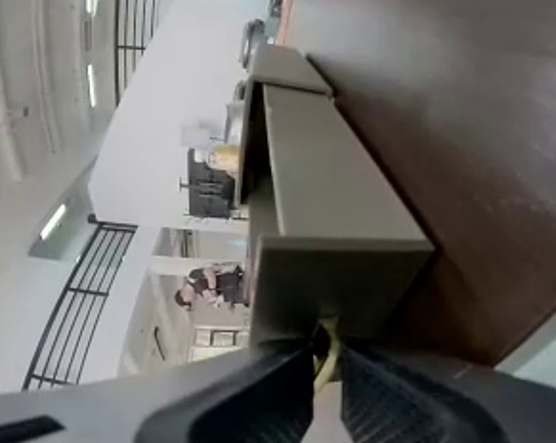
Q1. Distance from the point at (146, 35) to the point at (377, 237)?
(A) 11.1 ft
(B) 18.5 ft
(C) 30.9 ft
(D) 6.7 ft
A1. B

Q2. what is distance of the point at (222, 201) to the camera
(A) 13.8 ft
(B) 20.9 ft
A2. A

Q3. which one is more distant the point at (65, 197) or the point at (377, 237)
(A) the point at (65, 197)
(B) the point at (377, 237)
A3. A

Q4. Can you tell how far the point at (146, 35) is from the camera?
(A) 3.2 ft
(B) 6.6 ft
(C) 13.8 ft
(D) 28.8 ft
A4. C

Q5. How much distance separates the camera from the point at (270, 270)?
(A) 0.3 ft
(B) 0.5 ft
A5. A

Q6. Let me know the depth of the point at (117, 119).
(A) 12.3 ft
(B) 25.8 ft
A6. A

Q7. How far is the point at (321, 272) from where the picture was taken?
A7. 0.3 ft

